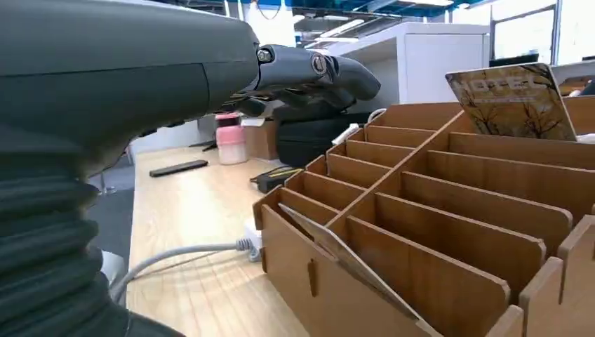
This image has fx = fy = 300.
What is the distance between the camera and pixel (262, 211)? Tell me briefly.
The distance between the lens and pixel (262, 211) is 26 cm.

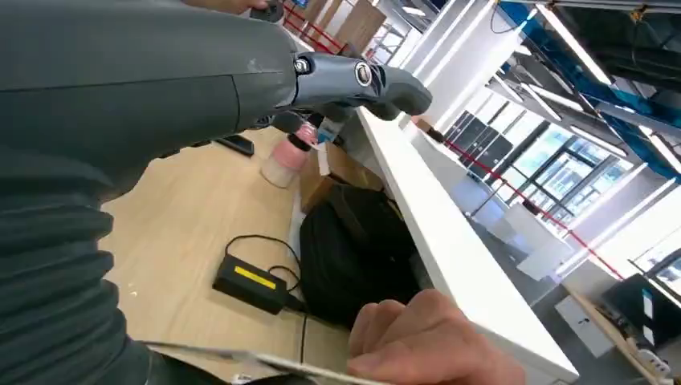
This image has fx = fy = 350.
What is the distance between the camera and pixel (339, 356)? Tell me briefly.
The distance between the lens and pixel (339, 356) is 57 cm.

